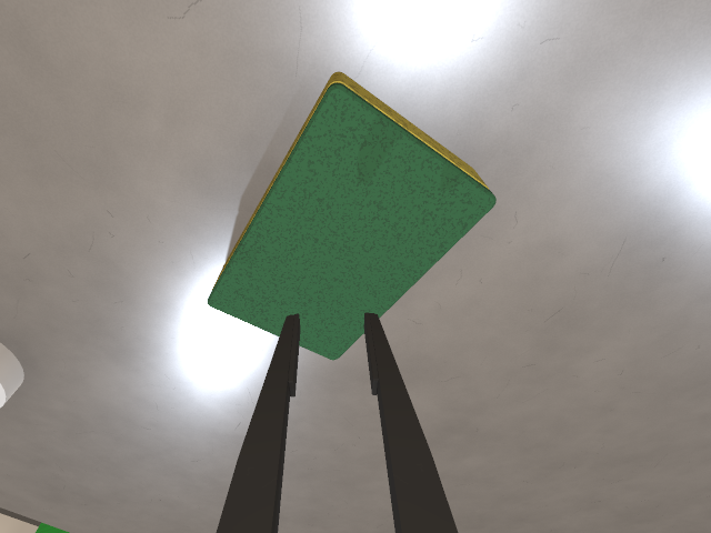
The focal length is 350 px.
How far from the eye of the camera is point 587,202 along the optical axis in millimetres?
169

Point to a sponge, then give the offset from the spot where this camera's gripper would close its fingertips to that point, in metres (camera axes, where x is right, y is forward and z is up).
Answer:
(348, 221), offset (0.006, 0.007, 0.037)

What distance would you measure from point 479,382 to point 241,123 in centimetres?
21.8

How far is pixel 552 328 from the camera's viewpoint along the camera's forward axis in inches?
8.57

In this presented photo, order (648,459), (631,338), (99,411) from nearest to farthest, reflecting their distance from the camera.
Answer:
(631,338)
(99,411)
(648,459)

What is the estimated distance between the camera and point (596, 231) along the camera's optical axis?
0.586ft

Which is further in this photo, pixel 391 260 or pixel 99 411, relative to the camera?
pixel 99 411

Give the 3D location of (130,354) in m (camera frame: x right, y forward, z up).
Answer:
(-0.152, 0.227, -0.059)

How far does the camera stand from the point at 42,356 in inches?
8.96

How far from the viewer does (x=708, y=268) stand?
0.19 meters

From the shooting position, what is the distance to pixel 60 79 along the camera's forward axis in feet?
0.43

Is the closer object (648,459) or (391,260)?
(391,260)

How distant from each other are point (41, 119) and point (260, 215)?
10.3 cm

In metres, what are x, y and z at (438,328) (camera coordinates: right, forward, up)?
(0.049, 0.216, -0.037)

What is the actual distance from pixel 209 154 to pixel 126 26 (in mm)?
51

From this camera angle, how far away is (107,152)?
5.83 inches

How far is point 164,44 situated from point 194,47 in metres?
0.01

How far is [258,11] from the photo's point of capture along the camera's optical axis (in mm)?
121
